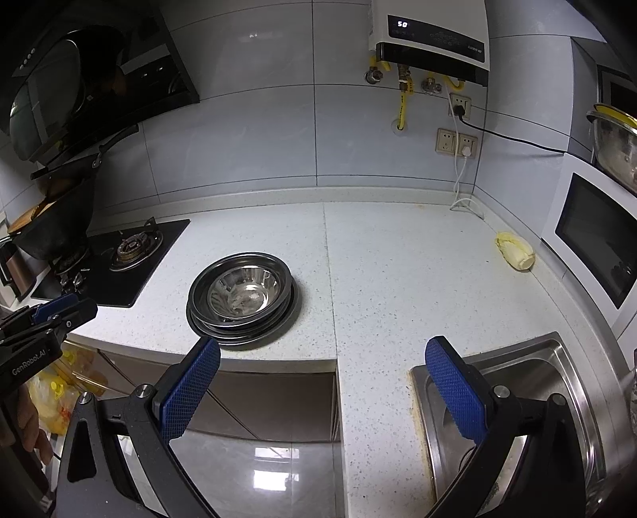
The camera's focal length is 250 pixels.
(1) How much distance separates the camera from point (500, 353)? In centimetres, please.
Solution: ~30.9 centimeters
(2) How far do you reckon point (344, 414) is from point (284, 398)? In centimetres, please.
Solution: ~23.7 centimeters
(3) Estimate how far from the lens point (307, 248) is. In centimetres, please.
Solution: ~55.4 centimeters
